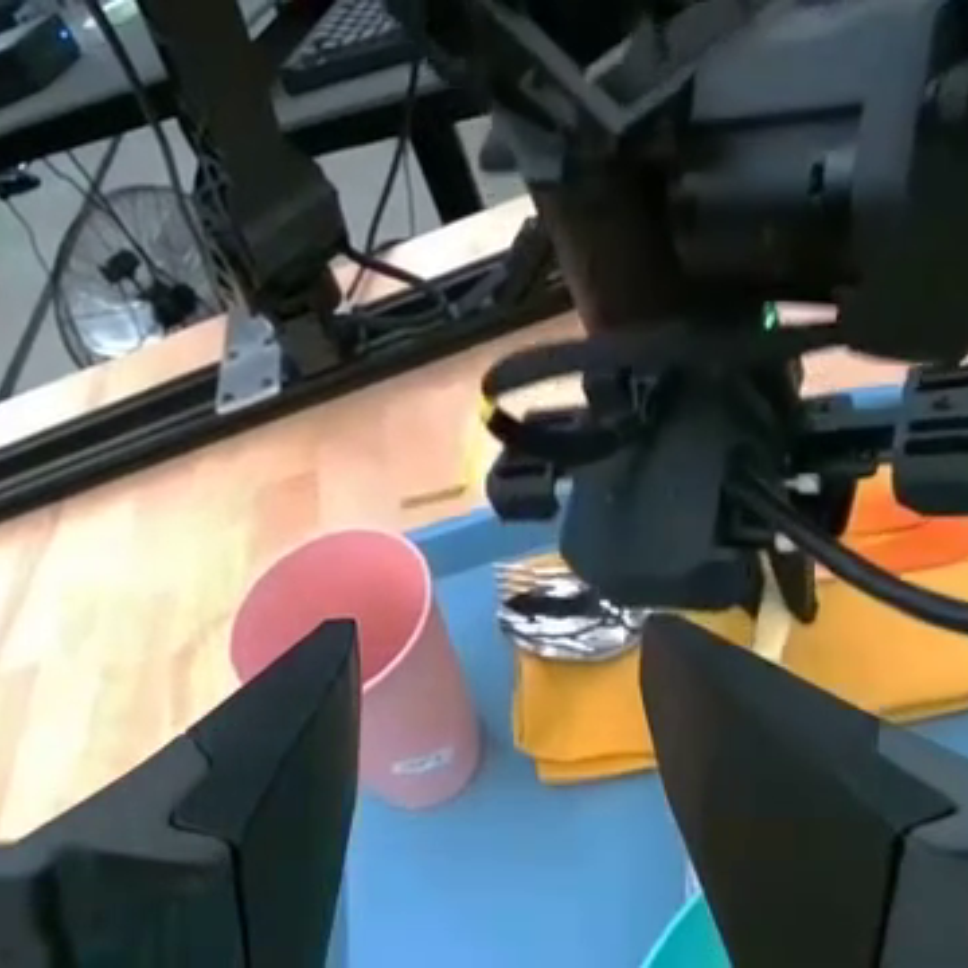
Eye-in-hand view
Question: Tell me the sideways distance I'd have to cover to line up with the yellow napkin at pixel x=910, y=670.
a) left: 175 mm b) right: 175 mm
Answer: b

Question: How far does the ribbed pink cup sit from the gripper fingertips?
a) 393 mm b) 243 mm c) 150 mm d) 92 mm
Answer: b

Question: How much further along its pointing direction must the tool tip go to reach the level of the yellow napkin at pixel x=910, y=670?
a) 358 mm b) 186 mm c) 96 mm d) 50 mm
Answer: b

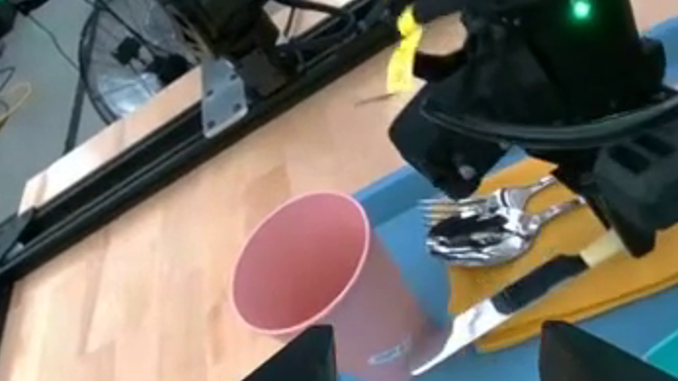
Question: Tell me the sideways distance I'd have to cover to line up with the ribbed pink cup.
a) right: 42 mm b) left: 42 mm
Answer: b

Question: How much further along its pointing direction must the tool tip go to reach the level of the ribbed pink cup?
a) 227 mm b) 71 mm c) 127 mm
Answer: a

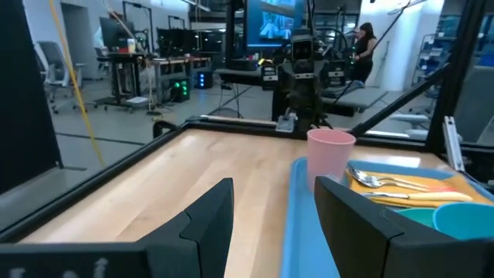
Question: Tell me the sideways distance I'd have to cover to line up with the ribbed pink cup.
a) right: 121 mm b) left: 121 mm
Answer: a

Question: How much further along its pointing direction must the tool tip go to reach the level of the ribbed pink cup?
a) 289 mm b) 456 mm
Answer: a

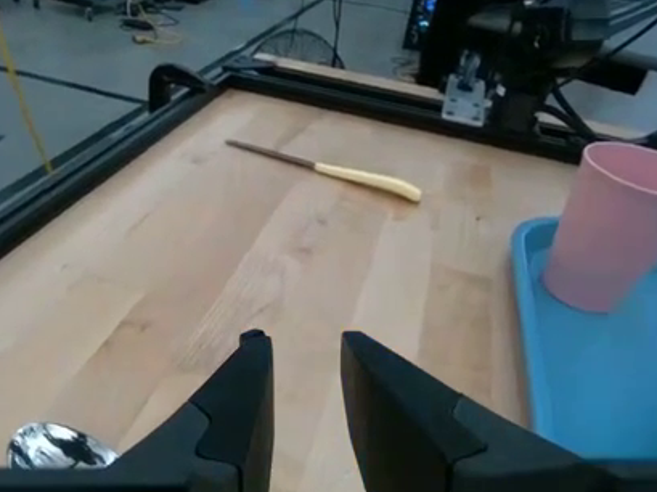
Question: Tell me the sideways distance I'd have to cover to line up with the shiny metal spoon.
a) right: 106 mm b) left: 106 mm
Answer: b

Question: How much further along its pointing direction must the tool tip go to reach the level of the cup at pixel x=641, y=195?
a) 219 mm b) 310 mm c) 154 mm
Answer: a

